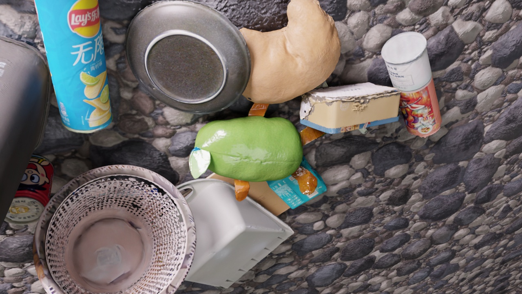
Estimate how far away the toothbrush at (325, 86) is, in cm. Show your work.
Opposite edges: (318, 85), (365, 134)
True size across the view: about 12.7 cm
Size in pixels = sqrt((365 - 318)^2 + (134 - 85)^2) = 68 px
Focal length: about 370 px
Distance from the camera = focal length * true size / size in pixels = 370 * 12.7 / 68 = 69.1 cm
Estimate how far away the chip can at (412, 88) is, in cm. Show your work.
Opposite edges: (400, 33), (433, 134)
True size across the view: about 19.5 cm
Size in pixels = sqrt((433 - 400)^2 + (134 - 33)^2) = 106 px
Distance from the camera = focal length * true size / size in pixels = 370 * 19.5 / 106 = 68.1 cm
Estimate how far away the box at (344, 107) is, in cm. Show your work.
Opposite edges: (299, 114), (399, 102)
True size across the view: about 17.1 cm
Size in pixels = sqrt((399 - 299)^2 + (114 - 102)^2) = 101 px
Distance from the camera = focal length * true size / size in pixels = 370 * 17.1 / 101 = 62.6 cm
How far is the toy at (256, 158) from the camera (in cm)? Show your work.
Opposite edges: (197, 133), (324, 133)
True size across the view: about 22.5 cm
Size in pixels = 324 - 197 = 127 px
Distance from the camera = focal length * true size / size in pixels = 370 * 22.5 / 127 = 65.6 cm
